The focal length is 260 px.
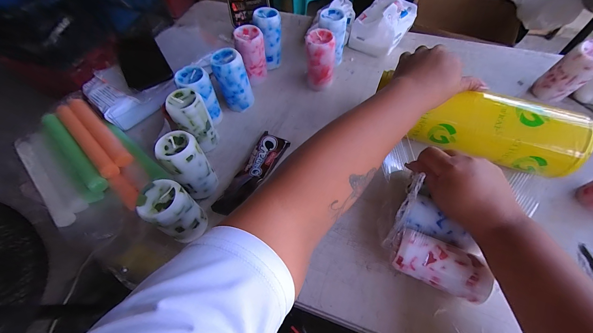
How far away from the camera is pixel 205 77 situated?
0.392 meters

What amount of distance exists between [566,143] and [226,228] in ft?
1.368

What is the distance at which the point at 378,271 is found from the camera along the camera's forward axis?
1.057 ft

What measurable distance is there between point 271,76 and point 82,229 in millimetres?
404

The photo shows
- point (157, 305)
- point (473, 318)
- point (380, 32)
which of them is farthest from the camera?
point (380, 32)

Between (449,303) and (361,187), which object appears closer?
(361,187)

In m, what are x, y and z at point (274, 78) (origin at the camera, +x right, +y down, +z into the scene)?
(-0.044, -0.178, 0.520)

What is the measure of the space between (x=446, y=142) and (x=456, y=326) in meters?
0.234

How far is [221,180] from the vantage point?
15.66 inches

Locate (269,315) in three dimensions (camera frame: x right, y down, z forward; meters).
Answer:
(-0.019, 0.104, 0.180)

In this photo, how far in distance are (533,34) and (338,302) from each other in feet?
7.711

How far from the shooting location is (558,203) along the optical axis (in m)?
0.364

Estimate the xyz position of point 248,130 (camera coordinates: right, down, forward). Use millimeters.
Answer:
(-84, -65, 457)

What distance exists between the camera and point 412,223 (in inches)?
12.32

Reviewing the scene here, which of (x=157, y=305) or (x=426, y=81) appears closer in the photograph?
(x=157, y=305)

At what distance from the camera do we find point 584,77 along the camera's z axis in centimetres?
40.5

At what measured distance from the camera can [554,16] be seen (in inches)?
31.13

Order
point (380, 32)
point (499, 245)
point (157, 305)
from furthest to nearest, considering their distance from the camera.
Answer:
1. point (380, 32)
2. point (499, 245)
3. point (157, 305)

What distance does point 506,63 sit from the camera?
1.678ft

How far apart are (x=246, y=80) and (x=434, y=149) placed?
30.9cm

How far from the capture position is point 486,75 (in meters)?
0.495
